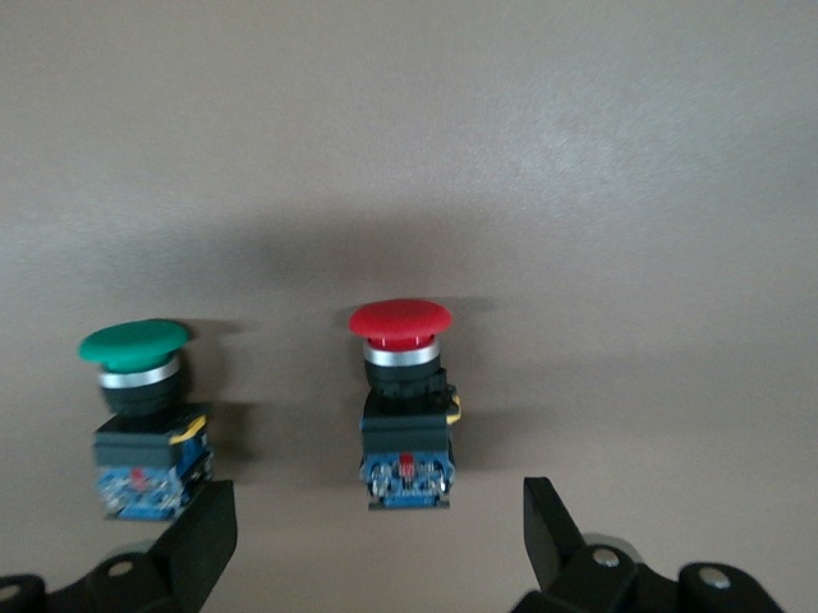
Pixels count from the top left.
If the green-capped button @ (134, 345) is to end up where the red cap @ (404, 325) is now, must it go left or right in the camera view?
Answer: right
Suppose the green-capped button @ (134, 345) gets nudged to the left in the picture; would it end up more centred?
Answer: no
